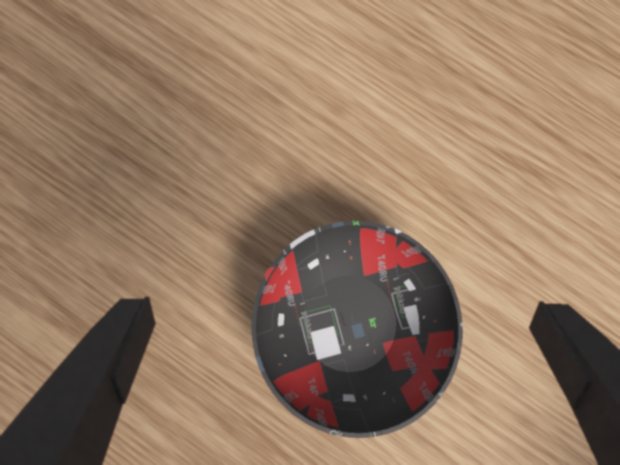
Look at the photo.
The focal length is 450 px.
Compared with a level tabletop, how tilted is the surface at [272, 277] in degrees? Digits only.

69

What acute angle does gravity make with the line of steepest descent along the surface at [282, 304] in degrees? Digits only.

42

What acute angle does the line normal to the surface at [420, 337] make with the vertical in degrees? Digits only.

47

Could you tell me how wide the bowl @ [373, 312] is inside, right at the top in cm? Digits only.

9.6

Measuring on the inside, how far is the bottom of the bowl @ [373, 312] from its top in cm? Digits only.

3.1

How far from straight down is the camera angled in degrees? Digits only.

10

